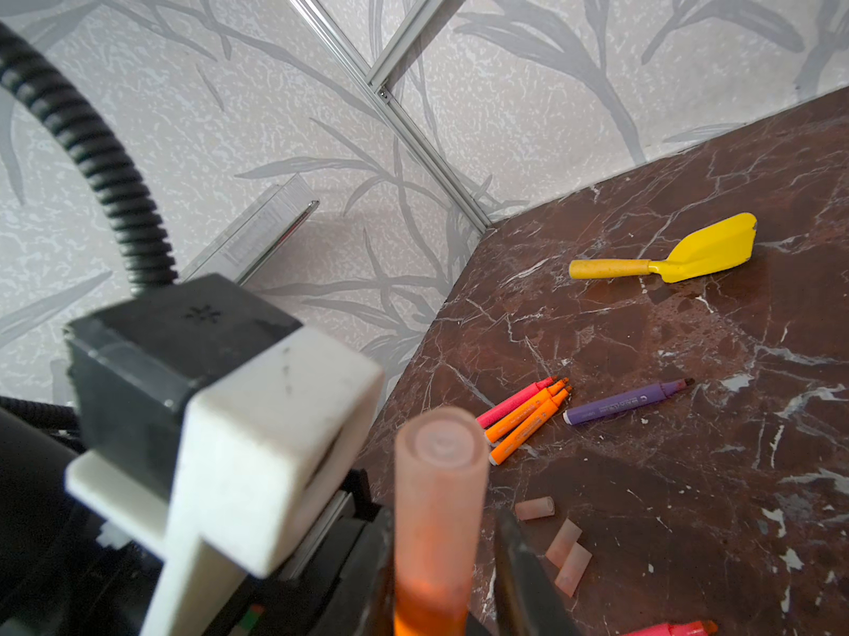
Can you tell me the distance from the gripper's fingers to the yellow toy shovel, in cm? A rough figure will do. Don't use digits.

forty-three centimetres

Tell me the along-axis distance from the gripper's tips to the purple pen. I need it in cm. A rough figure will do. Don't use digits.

twenty-one centimetres

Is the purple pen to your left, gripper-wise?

no

